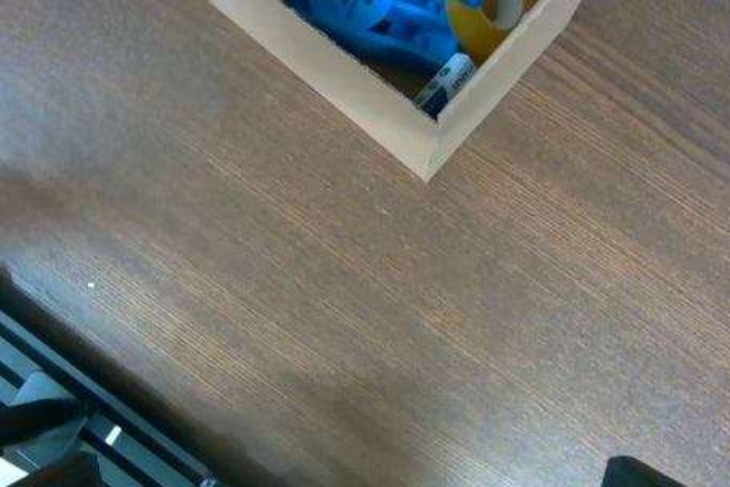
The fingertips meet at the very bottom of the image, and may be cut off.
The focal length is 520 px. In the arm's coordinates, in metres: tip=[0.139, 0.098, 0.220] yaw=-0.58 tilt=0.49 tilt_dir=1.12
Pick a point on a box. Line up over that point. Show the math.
Box: pixel (420, 138)
Where the gripper would land: (380, 365)
Gap right in the image ≈ 0.021 m
Gap up in the image ≈ 0.120 m
Image right, in the arm's axes = (cos(yaw), sin(yaw)) = (cos(-0.58), sin(-0.58)) = (0.836, -0.548)
Image up, in the arm's axes = (-sin(yaw), cos(yaw)) = (0.548, 0.836)
Move = gap right * image right + gap up * image up = 0.021 * (0.836, -0.548) + 0.120 * (0.548, 0.836) = (0.083, 0.089) m
New position = tip + move = (0.139, 0.098) + (0.083, 0.089) = (0.222, 0.187) m
Length of the move = sqrt(0.083^2 + 0.089^2) = 0.122 m
Lined up before the move (within 0.02 m)? 0.122 >= 0.02, so no
